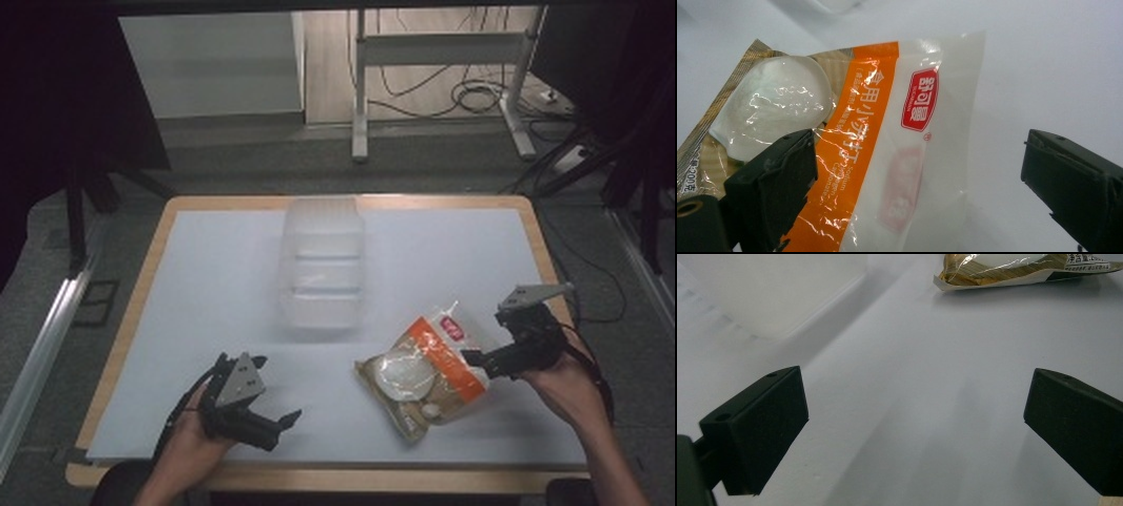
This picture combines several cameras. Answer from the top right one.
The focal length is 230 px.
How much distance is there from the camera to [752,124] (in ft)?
0.520

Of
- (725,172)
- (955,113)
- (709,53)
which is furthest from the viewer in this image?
(709,53)

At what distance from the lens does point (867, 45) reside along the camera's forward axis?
8.39 inches

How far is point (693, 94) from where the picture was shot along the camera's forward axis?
0.690 ft

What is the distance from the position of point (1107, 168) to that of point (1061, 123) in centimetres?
14.3

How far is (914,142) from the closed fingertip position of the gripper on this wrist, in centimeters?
6.2

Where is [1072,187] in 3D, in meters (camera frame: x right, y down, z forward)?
(0.051, 0.018, 0.067)

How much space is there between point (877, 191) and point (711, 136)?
0.122m

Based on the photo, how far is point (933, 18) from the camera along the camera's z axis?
0.776 ft

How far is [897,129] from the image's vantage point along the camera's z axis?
17.9cm

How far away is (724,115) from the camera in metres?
0.158

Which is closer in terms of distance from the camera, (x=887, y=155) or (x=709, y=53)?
(x=887, y=155)

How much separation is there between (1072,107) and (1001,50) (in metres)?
0.078

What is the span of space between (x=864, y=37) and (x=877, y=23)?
22 millimetres

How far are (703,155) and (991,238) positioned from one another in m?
0.203

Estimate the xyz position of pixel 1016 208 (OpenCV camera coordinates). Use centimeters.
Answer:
(8.1, 5.8, 15.9)

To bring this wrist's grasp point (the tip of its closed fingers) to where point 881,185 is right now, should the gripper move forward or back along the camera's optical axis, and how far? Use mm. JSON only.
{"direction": "forward", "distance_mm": 49}

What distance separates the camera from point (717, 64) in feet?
0.736

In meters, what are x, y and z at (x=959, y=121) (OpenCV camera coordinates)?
(0.049, -0.004, 0.187)

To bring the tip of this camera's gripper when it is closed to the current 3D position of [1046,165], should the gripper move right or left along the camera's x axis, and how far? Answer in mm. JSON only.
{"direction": "right", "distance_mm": 40}

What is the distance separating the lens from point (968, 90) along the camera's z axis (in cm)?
19.9

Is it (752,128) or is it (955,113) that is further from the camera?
(955,113)

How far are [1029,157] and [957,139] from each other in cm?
9.7

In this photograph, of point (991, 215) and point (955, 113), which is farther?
point (955, 113)

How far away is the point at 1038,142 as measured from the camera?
3.20 inches

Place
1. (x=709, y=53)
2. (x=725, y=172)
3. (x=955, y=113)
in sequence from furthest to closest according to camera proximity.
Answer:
(x=709, y=53), (x=955, y=113), (x=725, y=172)

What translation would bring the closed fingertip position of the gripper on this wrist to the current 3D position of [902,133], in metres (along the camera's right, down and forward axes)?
(-0.006, 0.000, 0.065)
